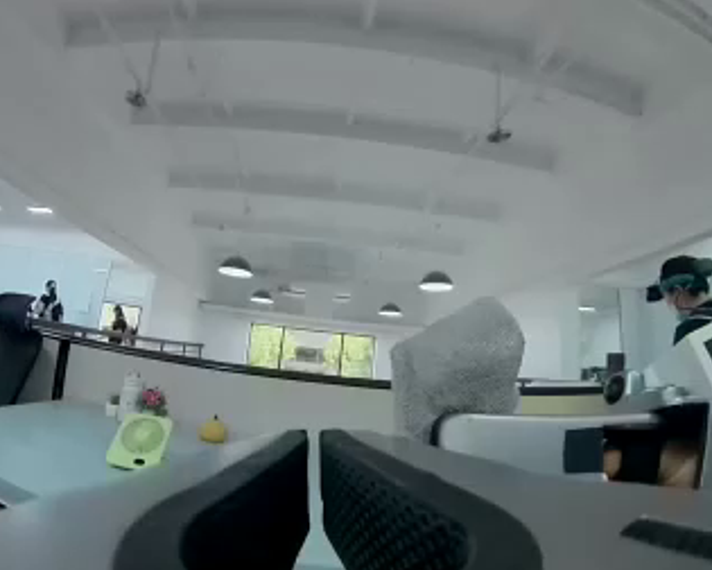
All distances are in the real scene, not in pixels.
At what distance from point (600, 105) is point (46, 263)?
774.4 centimetres

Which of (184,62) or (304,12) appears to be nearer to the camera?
(304,12)

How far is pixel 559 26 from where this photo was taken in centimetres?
208.8

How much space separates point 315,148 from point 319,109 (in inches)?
26.83

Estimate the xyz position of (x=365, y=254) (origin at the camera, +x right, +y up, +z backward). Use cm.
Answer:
(17.9, 58.3, -652.5)

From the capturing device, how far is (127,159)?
351.9cm

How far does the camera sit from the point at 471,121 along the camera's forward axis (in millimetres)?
3460

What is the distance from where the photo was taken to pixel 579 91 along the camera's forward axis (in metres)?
2.52

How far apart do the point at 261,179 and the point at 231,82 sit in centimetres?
189.2

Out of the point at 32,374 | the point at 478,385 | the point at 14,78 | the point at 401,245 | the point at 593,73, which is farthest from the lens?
the point at 401,245

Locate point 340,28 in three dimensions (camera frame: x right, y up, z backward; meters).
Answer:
(-0.071, 2.036, -2.308)

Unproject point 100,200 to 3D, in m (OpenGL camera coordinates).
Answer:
(-2.915, 0.969, -3.191)

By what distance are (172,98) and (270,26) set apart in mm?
1641

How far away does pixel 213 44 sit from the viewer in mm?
2369

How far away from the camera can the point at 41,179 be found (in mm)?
2267

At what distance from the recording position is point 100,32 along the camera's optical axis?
2.01m

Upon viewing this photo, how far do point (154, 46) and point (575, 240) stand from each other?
4937 millimetres

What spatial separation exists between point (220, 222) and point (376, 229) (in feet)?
8.85

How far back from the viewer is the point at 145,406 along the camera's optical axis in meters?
0.99

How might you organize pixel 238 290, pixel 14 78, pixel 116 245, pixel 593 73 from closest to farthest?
1. pixel 14 78
2. pixel 593 73
3. pixel 116 245
4. pixel 238 290

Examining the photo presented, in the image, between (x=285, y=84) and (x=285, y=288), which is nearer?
(x=285, y=84)

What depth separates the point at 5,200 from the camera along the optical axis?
3870 millimetres

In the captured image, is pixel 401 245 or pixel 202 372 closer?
pixel 202 372
